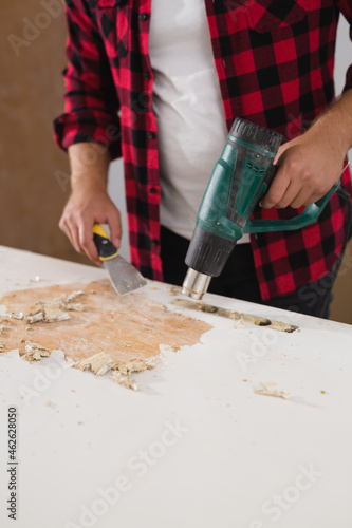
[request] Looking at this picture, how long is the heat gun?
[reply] Roughly 0.25 m.
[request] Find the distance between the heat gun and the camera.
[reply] Roughly 1.03 m.
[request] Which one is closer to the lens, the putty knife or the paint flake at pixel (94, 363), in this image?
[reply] The paint flake.
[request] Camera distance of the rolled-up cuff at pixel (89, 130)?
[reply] Roughly 1.37 m.
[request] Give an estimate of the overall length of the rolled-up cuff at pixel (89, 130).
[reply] Roughly 0.12 m.
